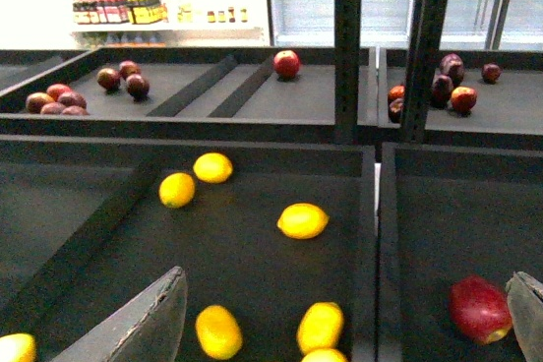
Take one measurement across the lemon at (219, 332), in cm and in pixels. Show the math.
Actual span ≈ 5.4 cm
Edges: (199, 339), (238, 326)
Apparent span = √((238 − 199)² + (339 − 326)²) = 41 px
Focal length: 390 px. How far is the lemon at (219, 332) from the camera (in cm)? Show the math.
Distance = focal length × actual span ÷ apparent span = 390 × 5.4 ÷ 41 = 51.4 cm
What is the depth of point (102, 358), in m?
0.068
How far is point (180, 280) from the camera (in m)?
0.095
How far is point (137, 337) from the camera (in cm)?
7.6
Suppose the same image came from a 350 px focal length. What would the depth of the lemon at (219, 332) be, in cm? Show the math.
Distance = focal length × actual span ÷ apparent span = 350 × 5.4 ÷ 41 = 46.1 cm
